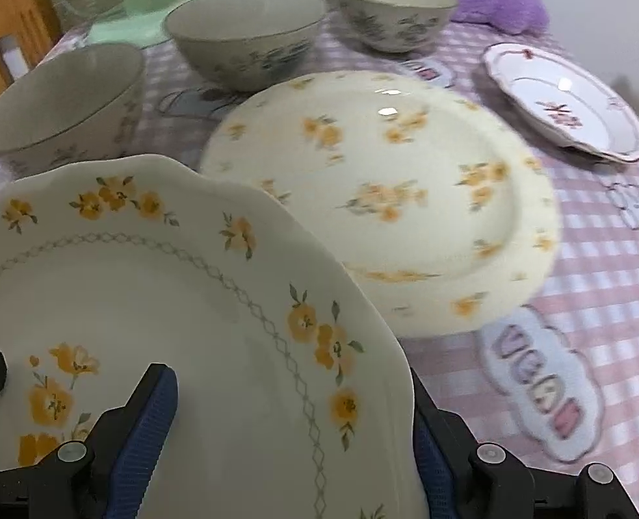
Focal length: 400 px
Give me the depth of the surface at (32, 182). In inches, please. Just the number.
4.9
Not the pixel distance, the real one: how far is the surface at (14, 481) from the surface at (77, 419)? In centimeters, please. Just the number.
5.6
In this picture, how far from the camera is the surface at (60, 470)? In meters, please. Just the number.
0.060
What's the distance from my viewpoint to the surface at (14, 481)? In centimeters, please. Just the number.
5.7
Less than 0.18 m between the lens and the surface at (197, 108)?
No.
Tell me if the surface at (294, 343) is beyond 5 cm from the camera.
Yes.
